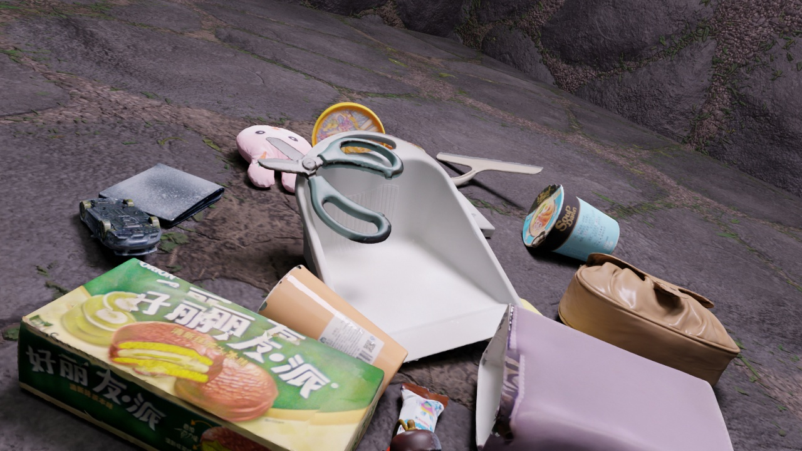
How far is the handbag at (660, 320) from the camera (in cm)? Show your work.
Edges: (571, 279), (738, 354)
Physical span: about 22.7 cm
Span in pixels = sqrt((738 - 571)^2 + (354 - 279)^2) = 183 px
Focal length: about 570 px
Distance from the camera = focal length * physical span / span in pixels = 570 * 22.7 / 183 = 70.7 cm
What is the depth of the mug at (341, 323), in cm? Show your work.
Edges: (275, 285), (398, 369)
Physical span: about 12.9 cm
Span in pixels = sqrt((398 - 275)^2 + (369 - 285)^2) = 149 px
Distance from the camera = focal length * physical span / span in pixels = 570 * 12.9 / 149 = 49.3 cm
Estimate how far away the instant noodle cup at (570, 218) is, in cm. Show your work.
Edges: (528, 213), (619, 236)
Physical span: about 15.0 cm
Span in pixels = sqrt((619 - 528)^2 + (236 - 213)^2) = 94 px
Distance from the camera = focal length * physical span / span in pixels = 570 * 15.0 / 94 = 91.0 cm
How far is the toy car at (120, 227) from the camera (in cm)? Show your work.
Edges: (81, 220), (159, 220)
Physical span: about 8.1 cm
Span in pixels = 159 - 81 = 78 px
Distance from the camera = focal length * physical span / span in pixels = 570 * 8.1 / 78 = 59.2 cm
